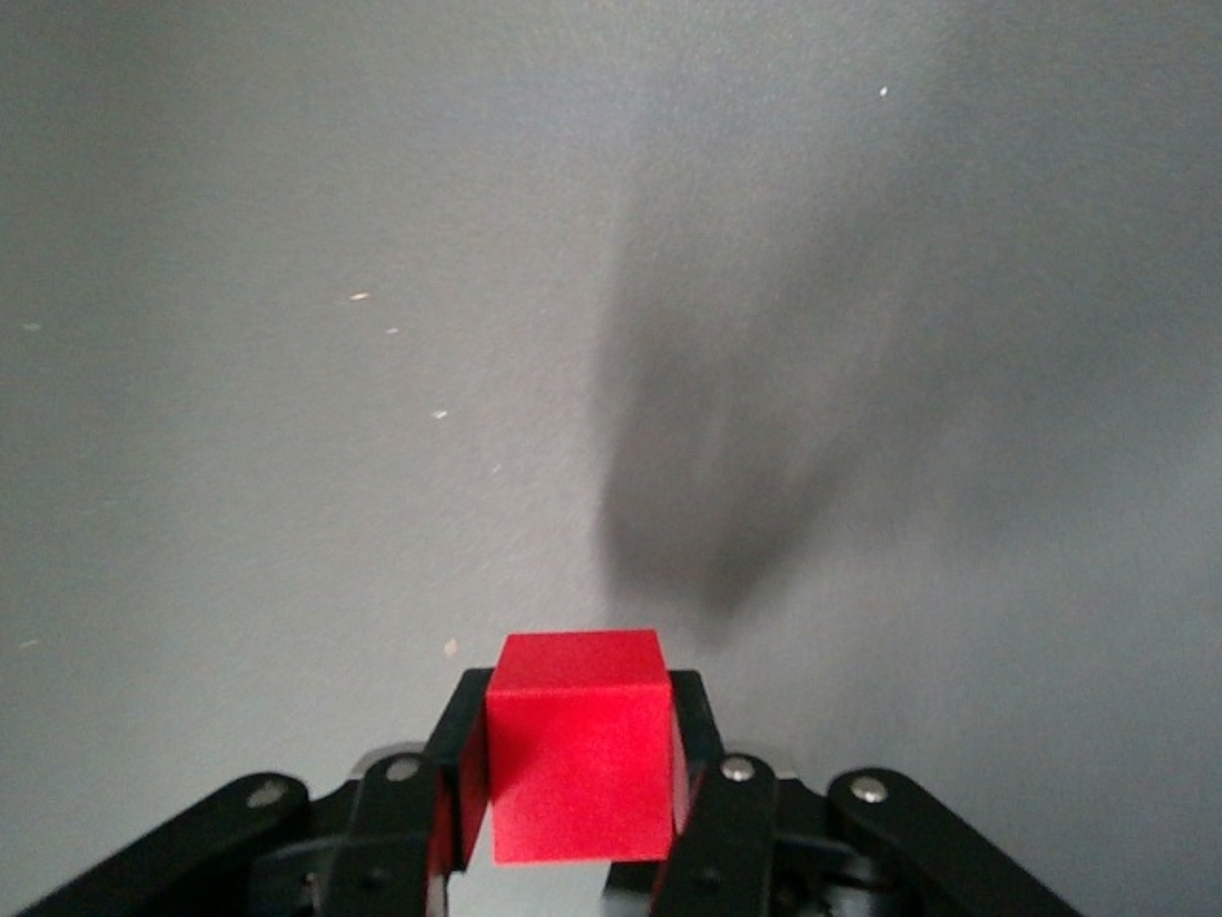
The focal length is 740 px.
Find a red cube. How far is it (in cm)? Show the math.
Pixel: (579, 747)
Opposite edges: (579, 633), (587, 861)
Apparent size = sqrt((587 - 579)**2 + (861 - 633)**2) = 228 px
True size ~ 4.5 cm
Depth = focal length * true size / apparent size = 740 * 4.5 / 228 = 14.6 cm
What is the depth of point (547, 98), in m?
0.17
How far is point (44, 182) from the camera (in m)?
0.20
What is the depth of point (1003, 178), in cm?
15.4
